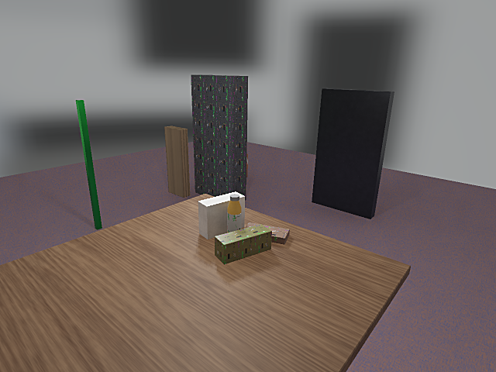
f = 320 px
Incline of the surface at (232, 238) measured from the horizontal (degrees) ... 2°
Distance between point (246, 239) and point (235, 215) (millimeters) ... 120mm
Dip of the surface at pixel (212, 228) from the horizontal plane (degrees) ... 90°
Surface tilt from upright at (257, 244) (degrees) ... 0°
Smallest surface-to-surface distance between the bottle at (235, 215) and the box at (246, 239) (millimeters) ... 56mm
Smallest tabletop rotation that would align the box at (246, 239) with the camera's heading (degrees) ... 57°
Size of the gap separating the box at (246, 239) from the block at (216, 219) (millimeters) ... 96mm
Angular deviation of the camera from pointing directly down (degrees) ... 71°
